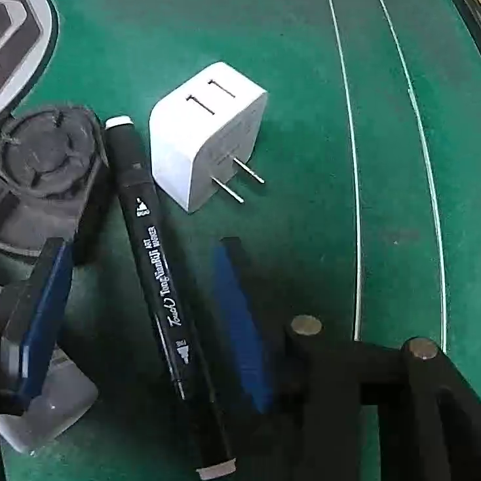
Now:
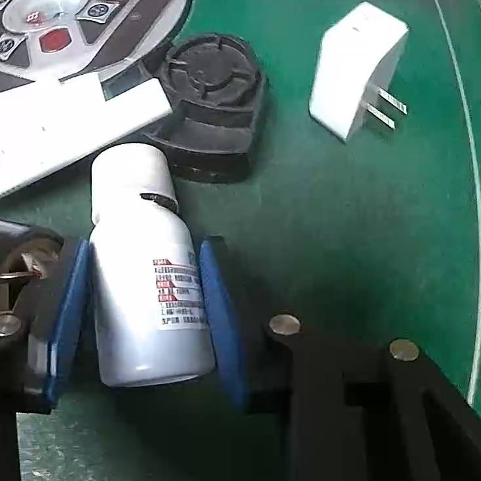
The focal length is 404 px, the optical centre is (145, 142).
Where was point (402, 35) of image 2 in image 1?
[255, 99]
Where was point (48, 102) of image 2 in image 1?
out of view
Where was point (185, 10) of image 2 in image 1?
[44, 59]
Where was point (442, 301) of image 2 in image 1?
hidden
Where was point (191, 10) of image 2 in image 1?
[50, 59]
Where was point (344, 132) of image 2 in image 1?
[188, 206]
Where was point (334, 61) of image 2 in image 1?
[167, 139]
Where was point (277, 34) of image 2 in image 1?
[139, 83]
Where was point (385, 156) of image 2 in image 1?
[246, 227]
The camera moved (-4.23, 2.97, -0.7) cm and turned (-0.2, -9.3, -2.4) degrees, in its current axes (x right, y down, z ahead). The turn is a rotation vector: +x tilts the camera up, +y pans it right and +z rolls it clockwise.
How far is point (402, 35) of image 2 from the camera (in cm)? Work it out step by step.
In image 1: (255, 99)
Lens distortion: too large to triangulate
Estimated depth ≈ 13.1 cm
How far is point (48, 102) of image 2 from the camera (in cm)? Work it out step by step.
In image 1: out of view, so can't triangulate
Estimated depth ≈ 15.7 cm
